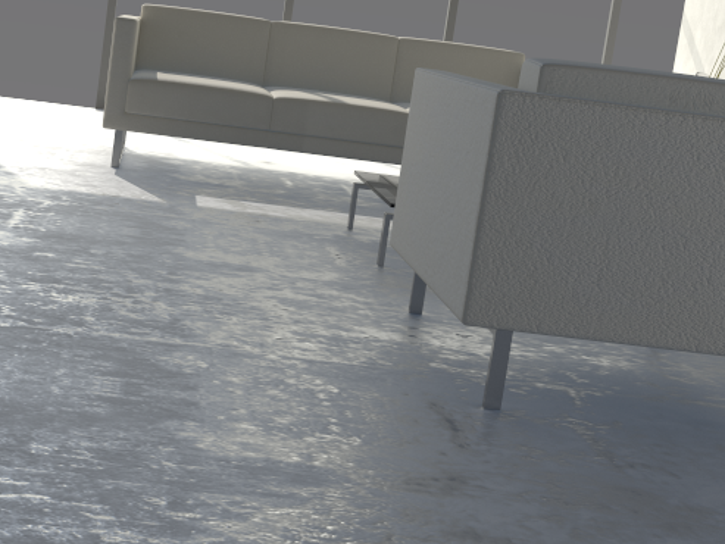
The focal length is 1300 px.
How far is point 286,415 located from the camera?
2.26 m

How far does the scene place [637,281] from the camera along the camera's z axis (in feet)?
8.13

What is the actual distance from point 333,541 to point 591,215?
0.94m

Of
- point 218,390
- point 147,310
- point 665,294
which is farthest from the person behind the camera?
point 147,310

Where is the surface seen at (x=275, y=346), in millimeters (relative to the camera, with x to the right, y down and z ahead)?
(-180, 153, 2711)

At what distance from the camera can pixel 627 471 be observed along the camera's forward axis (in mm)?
2267

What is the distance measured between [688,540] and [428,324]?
1.22 meters

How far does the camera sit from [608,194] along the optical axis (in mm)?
2435

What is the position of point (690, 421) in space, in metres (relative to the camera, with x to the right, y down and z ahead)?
(0.63, 0.29, 2.65)

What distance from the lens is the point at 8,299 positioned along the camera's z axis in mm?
2743

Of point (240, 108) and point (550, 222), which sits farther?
point (240, 108)

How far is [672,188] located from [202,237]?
1725 millimetres

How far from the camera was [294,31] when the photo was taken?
18.5 ft

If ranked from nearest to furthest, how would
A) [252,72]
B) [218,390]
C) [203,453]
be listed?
[203,453]
[218,390]
[252,72]

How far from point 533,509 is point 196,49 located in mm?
3938

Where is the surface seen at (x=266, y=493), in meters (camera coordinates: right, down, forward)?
(-0.14, 0.31, 1.88)

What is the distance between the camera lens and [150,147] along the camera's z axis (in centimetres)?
593

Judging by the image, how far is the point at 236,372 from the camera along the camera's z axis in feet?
8.10

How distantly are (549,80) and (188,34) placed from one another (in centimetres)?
338

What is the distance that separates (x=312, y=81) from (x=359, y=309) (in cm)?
268

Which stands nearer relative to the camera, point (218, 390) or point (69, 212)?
point (218, 390)

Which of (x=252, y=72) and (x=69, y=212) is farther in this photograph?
(x=252, y=72)

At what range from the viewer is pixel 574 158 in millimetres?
2410
